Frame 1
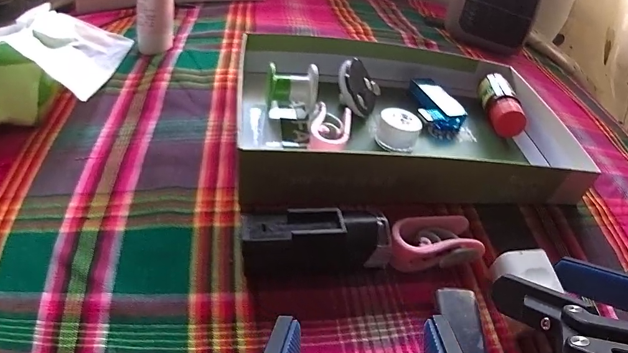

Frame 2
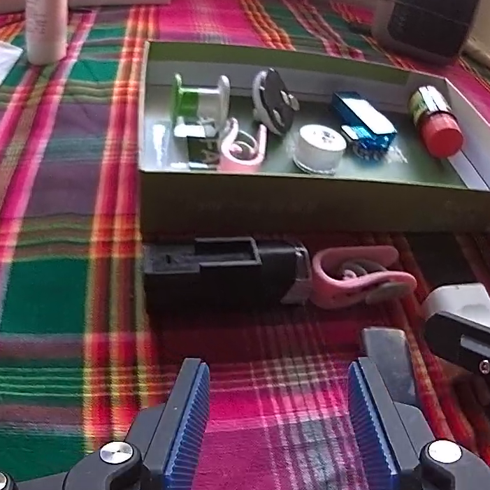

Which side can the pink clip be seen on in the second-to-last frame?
Right.
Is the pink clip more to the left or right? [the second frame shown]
Right.
